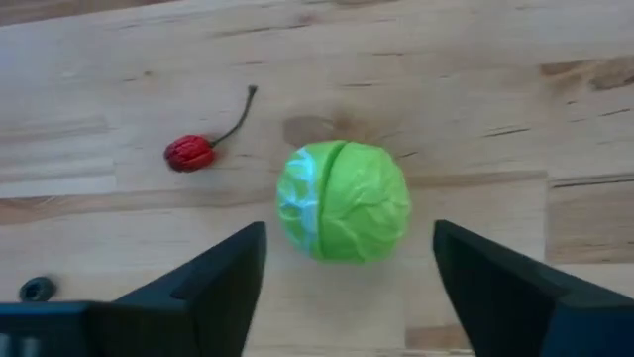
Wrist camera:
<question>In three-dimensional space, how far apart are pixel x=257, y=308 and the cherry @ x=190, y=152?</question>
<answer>9.2 cm</answer>
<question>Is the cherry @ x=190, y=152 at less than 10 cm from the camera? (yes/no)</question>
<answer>no</answer>
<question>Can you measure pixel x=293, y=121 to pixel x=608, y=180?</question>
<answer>14.4 cm</answer>
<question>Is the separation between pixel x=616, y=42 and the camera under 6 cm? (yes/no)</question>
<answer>no</answer>
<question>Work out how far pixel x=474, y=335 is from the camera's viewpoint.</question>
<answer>8.4 cm</answer>
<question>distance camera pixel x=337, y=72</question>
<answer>14.7 cm</answer>
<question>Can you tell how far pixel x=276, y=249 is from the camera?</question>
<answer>16.7 cm</answer>
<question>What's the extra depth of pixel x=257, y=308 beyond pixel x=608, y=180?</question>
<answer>3.4 cm</answer>
